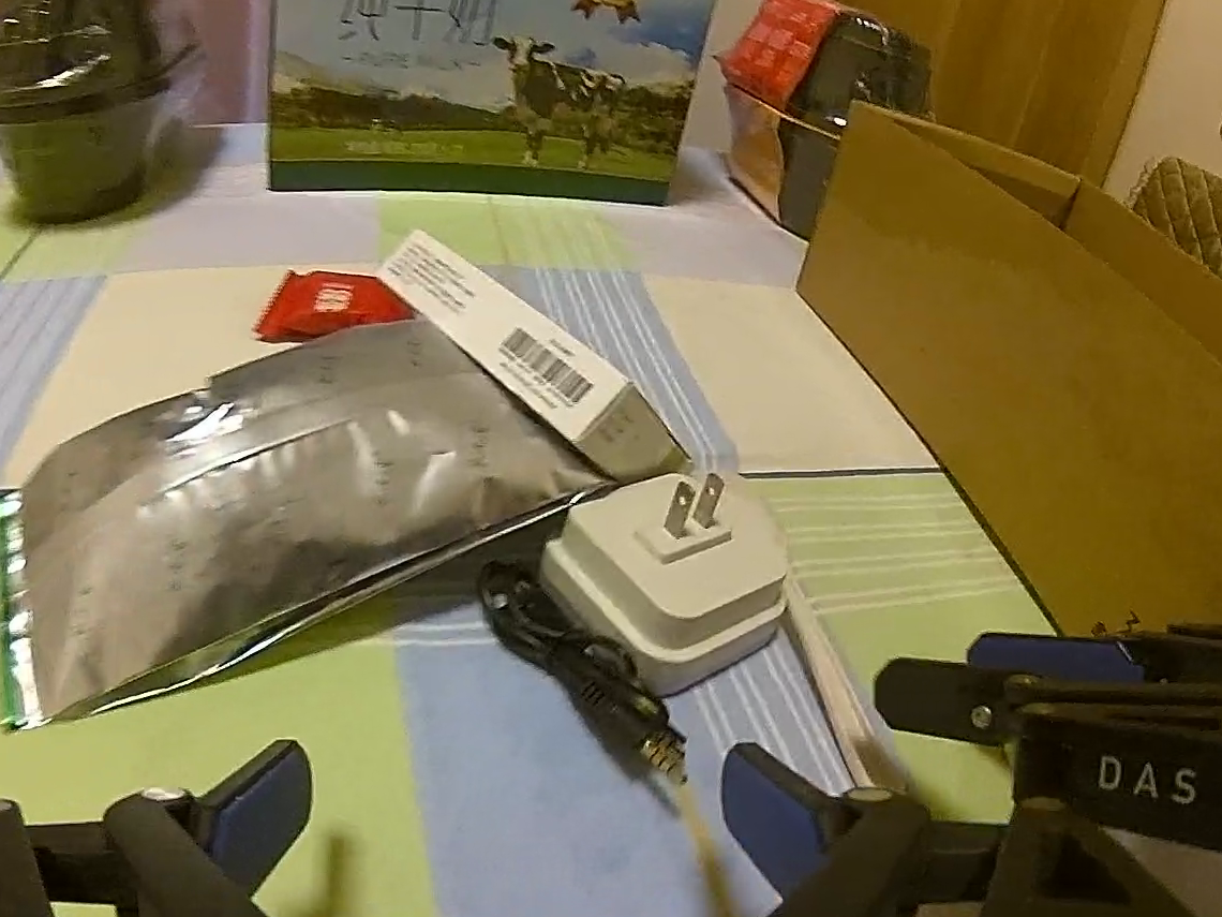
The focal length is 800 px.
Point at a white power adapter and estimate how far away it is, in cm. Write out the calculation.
Pixel: (661, 567)
Endpoints: (620, 489), (729, 664)
Size in pixels = √((729 − 620)² + (664 − 489)²) = 206 px
True size ≈ 6.3 cm
Distance = focal length × true size ÷ size in pixels = 800 × 6.3 ÷ 206 = 24.5 cm
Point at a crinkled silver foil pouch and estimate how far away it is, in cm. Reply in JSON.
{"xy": [209, 523], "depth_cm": 20.5}
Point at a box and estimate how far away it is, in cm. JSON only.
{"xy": [453, 44], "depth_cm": 40.8}
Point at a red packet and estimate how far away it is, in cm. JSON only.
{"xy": [310, 306], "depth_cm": 32.9}
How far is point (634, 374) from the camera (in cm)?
35.5
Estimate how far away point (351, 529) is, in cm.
21.5
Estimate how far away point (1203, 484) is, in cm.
19.6
